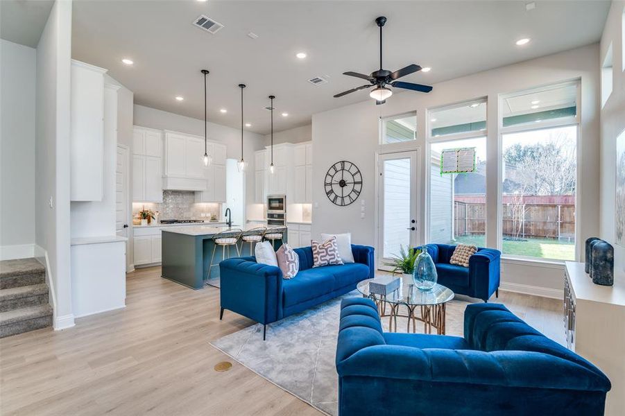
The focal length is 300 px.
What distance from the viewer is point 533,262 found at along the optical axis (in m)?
4.43

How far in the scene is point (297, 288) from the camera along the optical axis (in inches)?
126

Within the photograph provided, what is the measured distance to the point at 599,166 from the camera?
3.89m

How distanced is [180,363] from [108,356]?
0.68 m

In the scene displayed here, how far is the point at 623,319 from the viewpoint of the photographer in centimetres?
180

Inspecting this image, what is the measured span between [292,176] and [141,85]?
3815 mm

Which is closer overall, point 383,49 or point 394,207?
point 383,49

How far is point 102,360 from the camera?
2.53 metres

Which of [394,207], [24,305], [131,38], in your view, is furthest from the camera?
[394,207]

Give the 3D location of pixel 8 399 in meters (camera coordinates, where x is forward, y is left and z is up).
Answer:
(2.03, 2.09, -1.32)

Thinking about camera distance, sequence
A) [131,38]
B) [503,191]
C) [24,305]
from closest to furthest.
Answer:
1. [24,305]
2. [131,38]
3. [503,191]

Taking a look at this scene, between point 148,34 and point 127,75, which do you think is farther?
point 127,75

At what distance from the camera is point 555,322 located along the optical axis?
3336 mm

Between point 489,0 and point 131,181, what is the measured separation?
6.40m

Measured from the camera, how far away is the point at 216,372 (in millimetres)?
2355

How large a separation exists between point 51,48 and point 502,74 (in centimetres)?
610

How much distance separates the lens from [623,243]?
8.46 feet

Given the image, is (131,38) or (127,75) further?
(127,75)

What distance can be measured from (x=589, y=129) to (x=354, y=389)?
4.88 m

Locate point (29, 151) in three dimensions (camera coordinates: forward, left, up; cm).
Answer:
(413, 396, 79)

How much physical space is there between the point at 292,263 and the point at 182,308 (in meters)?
1.57

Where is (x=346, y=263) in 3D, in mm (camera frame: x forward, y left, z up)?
(4324, -498, -808)

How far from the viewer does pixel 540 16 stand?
11.2 ft
